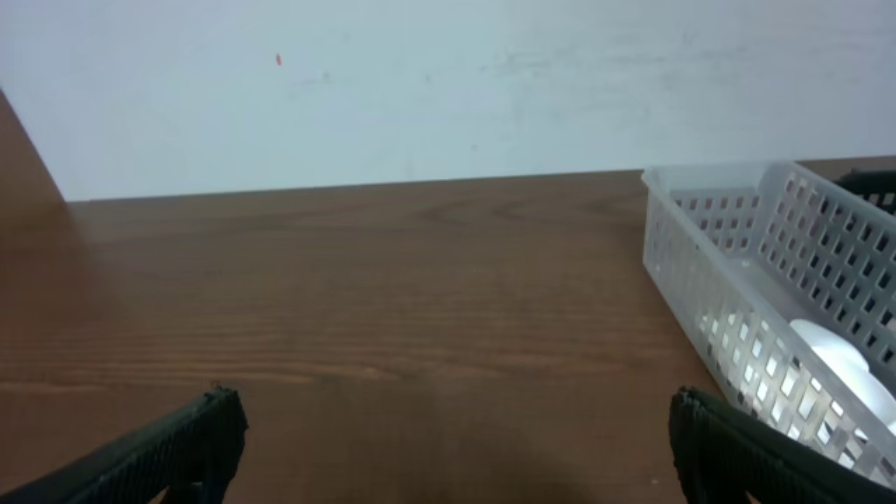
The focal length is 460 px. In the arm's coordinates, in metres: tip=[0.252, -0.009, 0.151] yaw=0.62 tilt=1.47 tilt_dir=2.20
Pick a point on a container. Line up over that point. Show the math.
Container: pixel (770, 247)
Going straight down, the gripper lands: below the image
Error right in the image ≈ 0.272 m
Error up in the image ≈ 0.276 m
Image right, in the arm's axes = (cos(yaw), sin(yaw)) = (cos(0.62), sin(0.62)) = (0.814, 0.581)
Image up, in the arm's axes = (-sin(yaw), cos(yaw)) = (-0.581, 0.814)
Move = error right × image right + error up × image up = 0.272 × (0.814, 0.581) + 0.276 × (-0.581, 0.814) = (0.061, 0.383) m
Goal = tip + move = (0.252, -0.009) + (0.061, 0.383) = (0.313, 0.374) m
Distance to move = √(0.061² + 0.383²) = 0.388 m
Lined up to begin with (within 0.02 m)? 0.388 ≥ 0.02, so no
